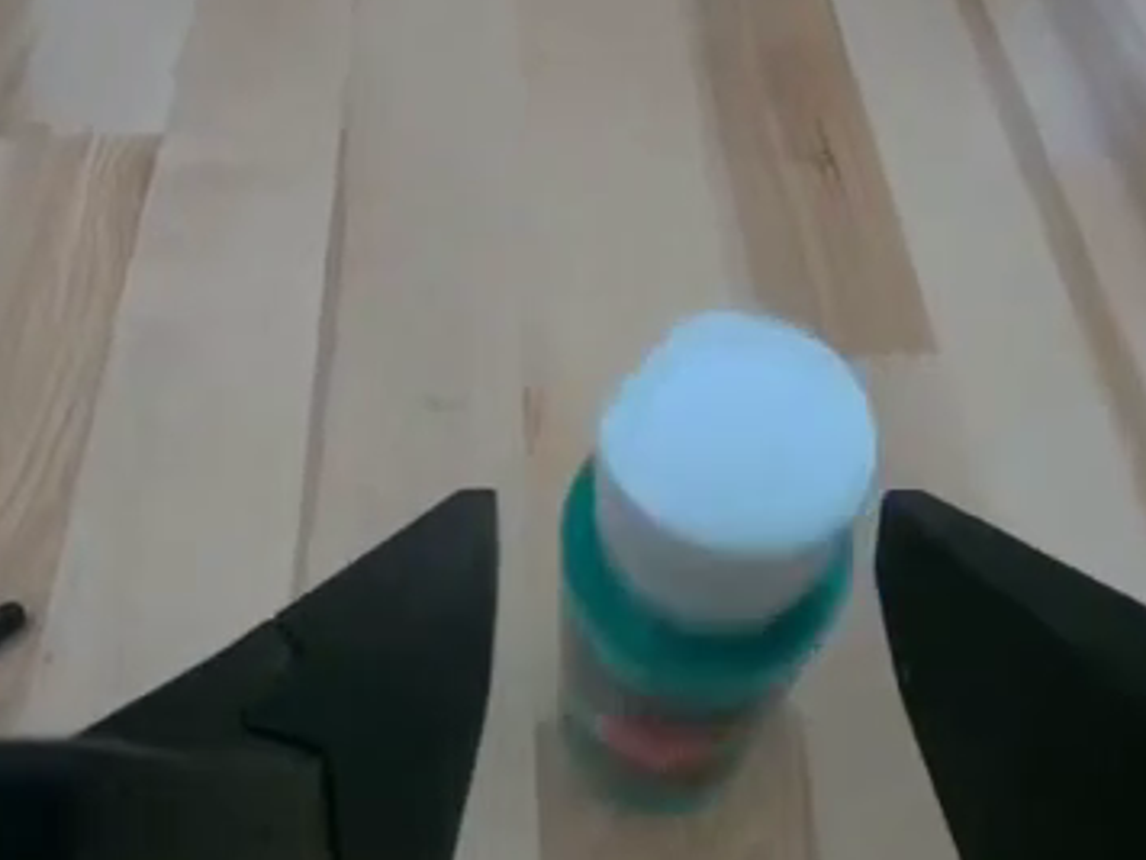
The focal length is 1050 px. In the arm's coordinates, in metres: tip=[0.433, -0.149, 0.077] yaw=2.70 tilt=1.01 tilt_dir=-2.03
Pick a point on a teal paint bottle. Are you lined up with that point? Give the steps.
Teal paint bottle: at (703, 613)
Where the gripper would land, going straight down: (711, 540)
Offset right in the image ≈ -0.002 m
Offset up in the image ≈ -0.010 m
Image right, in the arm's axes = (cos(yaw), sin(yaw)) = (cos(2.70), sin(2.70)) = (-0.904, 0.427)
Image up, in the arm's axes = (-sin(yaw), cos(yaw)) = (-0.427, -0.904)
Move = offset right · image right + offset up · image up = -0.002 · (-0.904, 0.427) + (-0.010) · (-0.427, -0.904) = (0.006, 0.008) m
Target = tip + move = (0.433, -0.149) + (0.006, 0.008) = (0.439, -0.141) m
Distance to move = √(0.006² + 0.008²) = 0.010 m
Lined up (within 0.02 m)? 0.010 < 0.02, so yes
